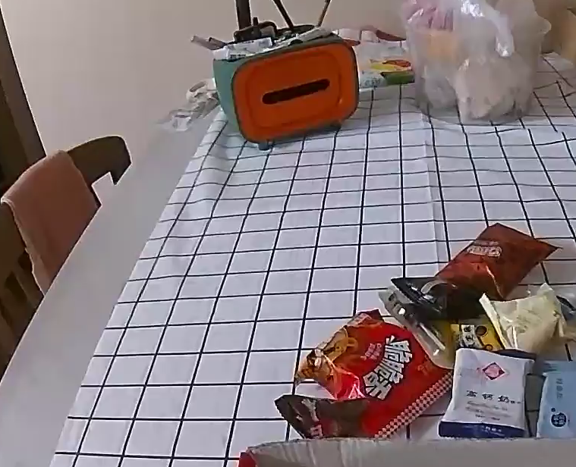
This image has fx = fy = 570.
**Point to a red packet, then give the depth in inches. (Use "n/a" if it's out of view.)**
(374, 375), 16.5 inches

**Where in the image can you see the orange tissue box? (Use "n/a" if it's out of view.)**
(294, 87)

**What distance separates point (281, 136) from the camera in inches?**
32.9 inches

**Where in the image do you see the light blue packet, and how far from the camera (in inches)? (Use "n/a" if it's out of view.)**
(571, 402), 14.7 inches

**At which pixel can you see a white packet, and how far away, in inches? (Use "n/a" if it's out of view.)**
(488, 394), 15.3 inches

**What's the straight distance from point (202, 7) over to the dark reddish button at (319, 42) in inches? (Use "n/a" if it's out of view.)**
n/a

